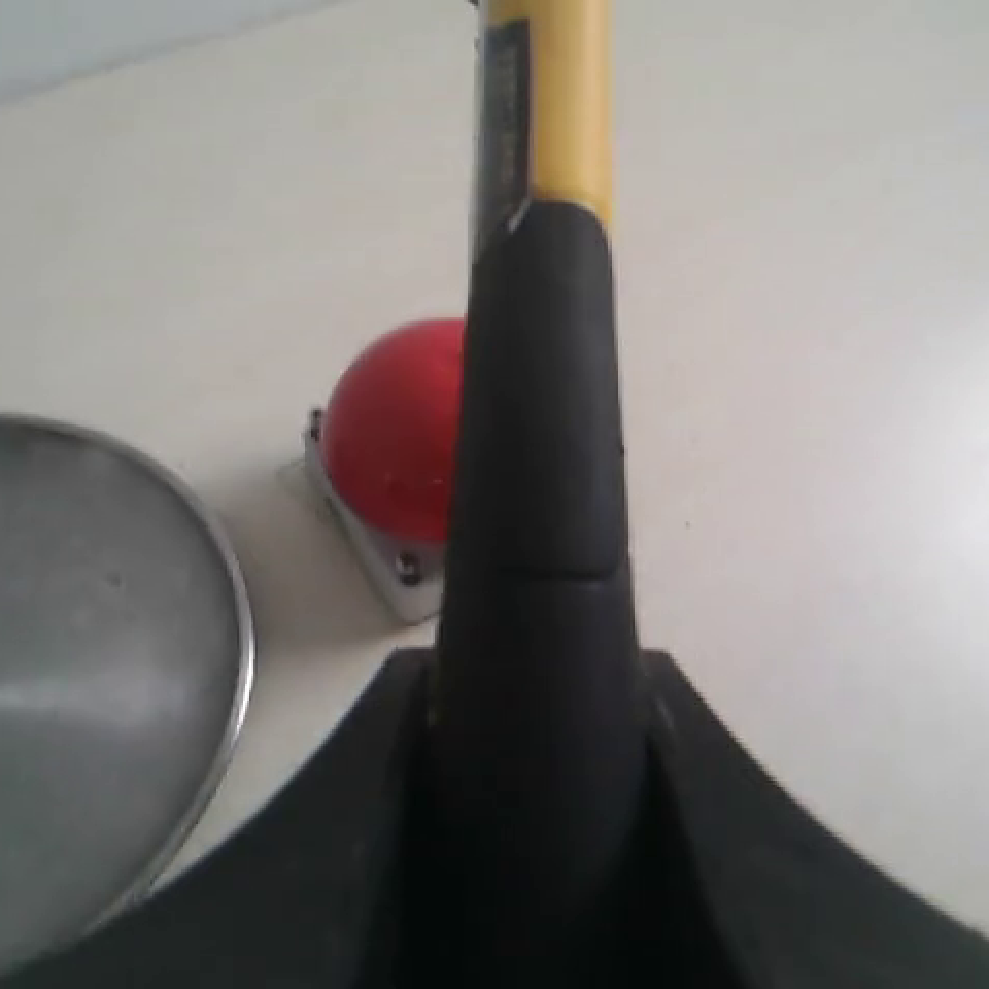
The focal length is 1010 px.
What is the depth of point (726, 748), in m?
0.09
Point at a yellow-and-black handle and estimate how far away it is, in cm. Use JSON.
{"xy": [536, 689], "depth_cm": 8.4}
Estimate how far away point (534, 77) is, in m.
0.11
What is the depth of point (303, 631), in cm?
35.6
